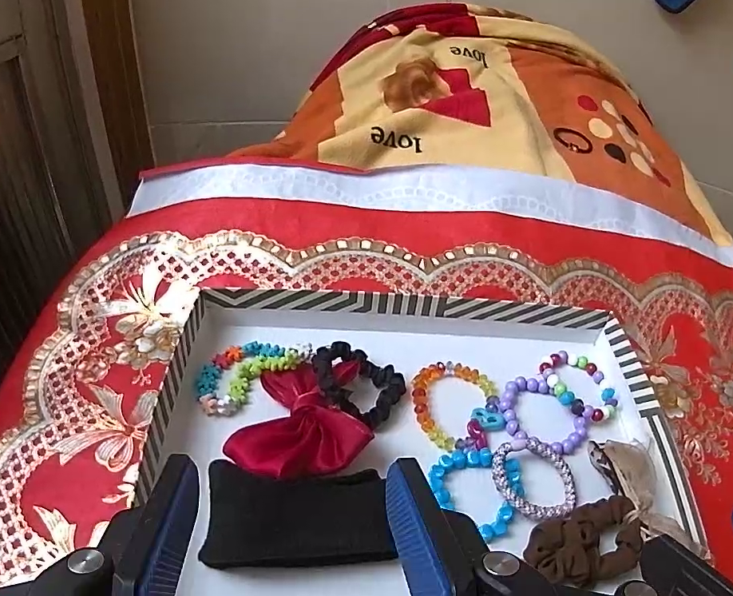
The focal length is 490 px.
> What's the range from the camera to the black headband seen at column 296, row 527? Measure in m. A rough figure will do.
Approximately 0.22 meters.
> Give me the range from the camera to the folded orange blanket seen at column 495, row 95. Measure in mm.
Approximately 512 millimeters.
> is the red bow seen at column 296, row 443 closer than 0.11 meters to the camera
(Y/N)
N.
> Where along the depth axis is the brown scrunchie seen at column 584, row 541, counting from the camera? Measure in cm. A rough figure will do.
Approximately 23 centimeters.
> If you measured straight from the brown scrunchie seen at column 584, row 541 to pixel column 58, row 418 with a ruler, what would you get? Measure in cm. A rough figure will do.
Approximately 34 centimeters.
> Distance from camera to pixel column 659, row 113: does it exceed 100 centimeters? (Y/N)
N.
